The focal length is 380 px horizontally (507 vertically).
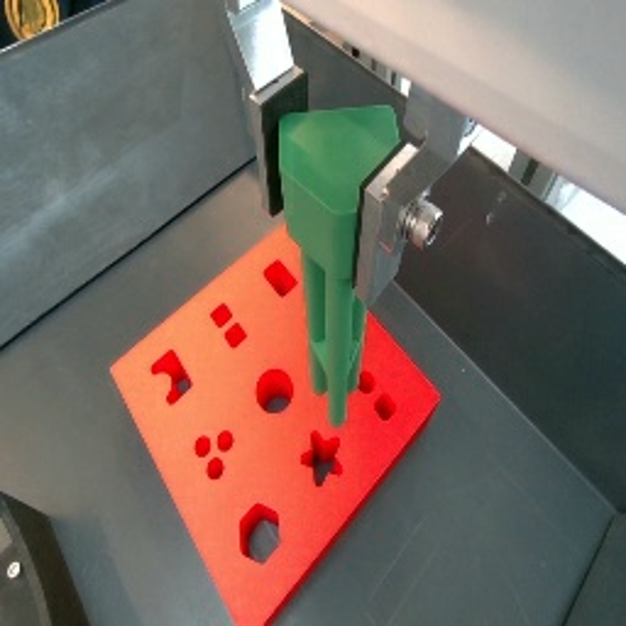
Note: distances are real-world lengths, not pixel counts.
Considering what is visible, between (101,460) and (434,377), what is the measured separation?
13.91 inches

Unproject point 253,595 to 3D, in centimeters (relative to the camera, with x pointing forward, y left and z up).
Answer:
(28.9, 4.0, -16.2)

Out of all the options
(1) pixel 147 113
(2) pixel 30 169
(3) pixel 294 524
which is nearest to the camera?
(3) pixel 294 524

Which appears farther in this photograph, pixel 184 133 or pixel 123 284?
pixel 184 133

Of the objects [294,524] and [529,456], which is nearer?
[294,524]

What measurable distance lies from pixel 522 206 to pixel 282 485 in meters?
0.270

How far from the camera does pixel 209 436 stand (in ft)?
1.121

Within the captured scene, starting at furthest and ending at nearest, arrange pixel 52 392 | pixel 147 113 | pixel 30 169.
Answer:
pixel 147 113 > pixel 30 169 > pixel 52 392

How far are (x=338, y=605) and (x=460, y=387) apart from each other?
0.209m

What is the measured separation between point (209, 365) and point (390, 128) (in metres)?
0.286

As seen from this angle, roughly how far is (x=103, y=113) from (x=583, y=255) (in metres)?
0.525

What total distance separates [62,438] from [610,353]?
51.3 centimetres

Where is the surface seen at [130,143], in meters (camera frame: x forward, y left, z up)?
(0.487, 0.225, 0.164)

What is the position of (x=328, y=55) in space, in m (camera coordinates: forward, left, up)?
(0.406, -0.024, 0.207)

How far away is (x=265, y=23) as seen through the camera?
11.9 cm

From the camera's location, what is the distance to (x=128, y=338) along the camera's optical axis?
0.439 m

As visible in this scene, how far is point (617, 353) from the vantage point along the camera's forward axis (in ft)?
1.010

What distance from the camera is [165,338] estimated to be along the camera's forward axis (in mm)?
383

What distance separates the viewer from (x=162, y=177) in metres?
0.507

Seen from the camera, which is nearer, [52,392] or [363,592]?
[363,592]

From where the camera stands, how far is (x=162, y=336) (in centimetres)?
38.4

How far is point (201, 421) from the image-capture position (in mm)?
347

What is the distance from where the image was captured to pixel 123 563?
0.342 meters
